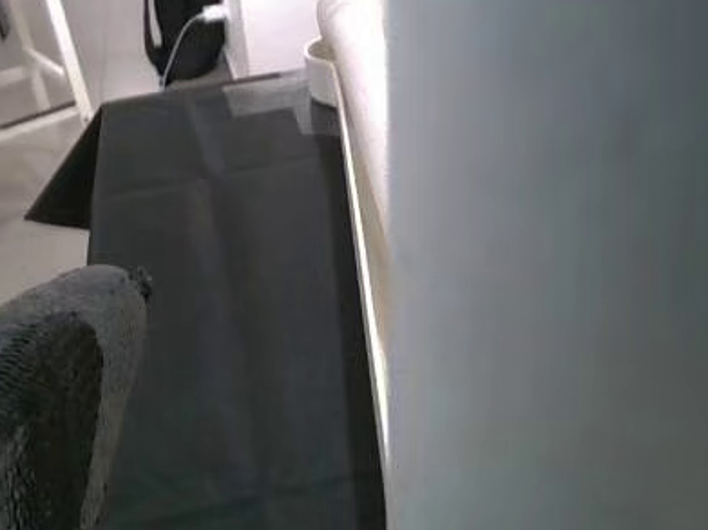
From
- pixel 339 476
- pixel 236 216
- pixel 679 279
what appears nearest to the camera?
pixel 679 279

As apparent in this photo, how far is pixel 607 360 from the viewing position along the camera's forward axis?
6.5 cm

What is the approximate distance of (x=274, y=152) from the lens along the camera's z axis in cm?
48.6

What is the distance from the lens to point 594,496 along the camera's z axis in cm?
7.0

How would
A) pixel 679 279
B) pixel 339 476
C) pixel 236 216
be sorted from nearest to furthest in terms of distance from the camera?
pixel 679 279
pixel 339 476
pixel 236 216

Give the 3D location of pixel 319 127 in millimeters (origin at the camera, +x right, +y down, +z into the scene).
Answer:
(-25, -98, 515)

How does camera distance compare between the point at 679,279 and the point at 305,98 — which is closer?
the point at 679,279

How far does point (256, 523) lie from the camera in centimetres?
26.2

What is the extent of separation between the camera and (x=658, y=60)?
51mm

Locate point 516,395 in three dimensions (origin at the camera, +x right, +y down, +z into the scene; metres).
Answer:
(0.015, 0.012, 0.071)

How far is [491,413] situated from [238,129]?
1.525 feet

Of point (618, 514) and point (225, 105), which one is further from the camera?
point (225, 105)

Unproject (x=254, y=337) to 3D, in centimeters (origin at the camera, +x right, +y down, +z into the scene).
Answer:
(-4.6, 3.3, 33.6)

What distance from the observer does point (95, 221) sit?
423 mm

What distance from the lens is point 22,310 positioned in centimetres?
7.9

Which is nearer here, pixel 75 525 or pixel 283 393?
pixel 75 525

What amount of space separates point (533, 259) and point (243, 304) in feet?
0.977

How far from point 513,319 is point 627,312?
10mm

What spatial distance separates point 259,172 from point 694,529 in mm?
415

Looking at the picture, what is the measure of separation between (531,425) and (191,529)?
21.7cm

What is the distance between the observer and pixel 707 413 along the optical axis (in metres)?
0.063

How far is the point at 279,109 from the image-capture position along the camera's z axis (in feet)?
1.762

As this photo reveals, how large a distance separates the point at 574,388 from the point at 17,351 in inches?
2.10
